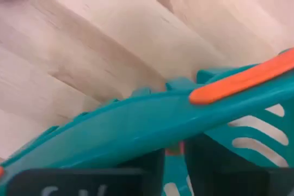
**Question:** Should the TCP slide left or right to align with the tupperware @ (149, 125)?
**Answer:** From what I can see, left.

